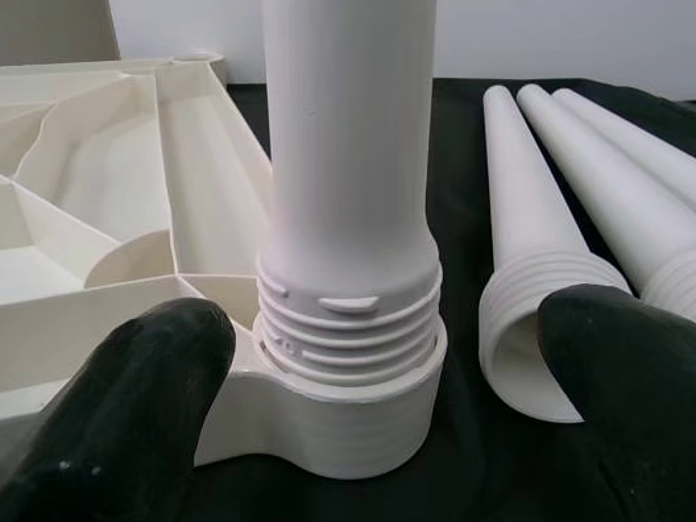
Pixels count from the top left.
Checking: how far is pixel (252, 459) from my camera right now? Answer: 154 mm
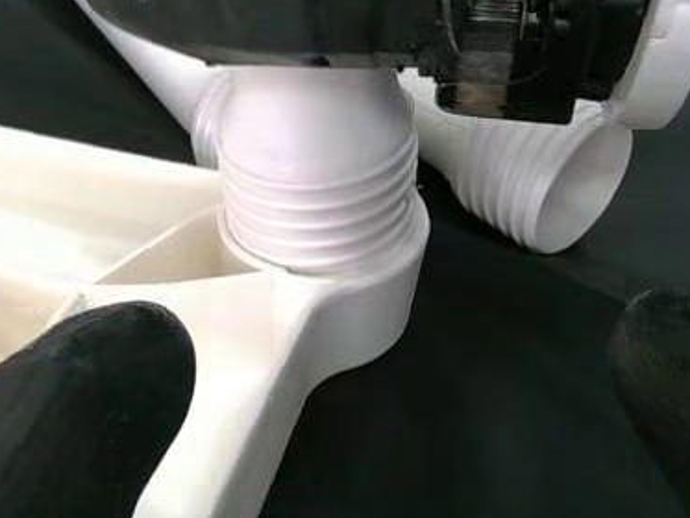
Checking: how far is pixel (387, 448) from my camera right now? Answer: 177 mm
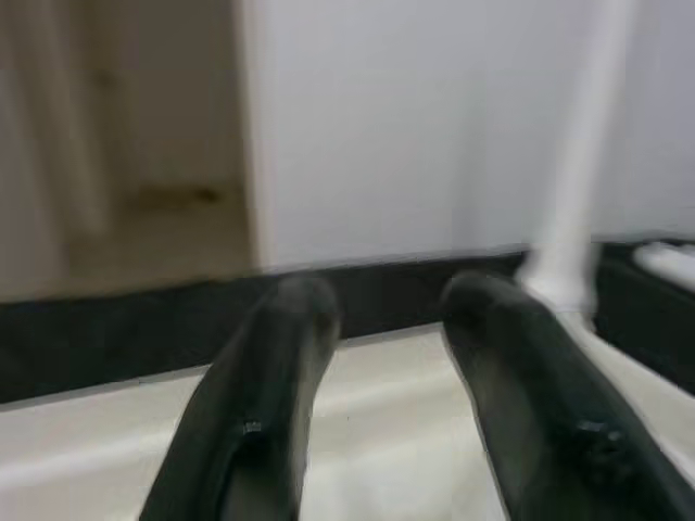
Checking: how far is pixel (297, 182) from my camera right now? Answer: 464 mm
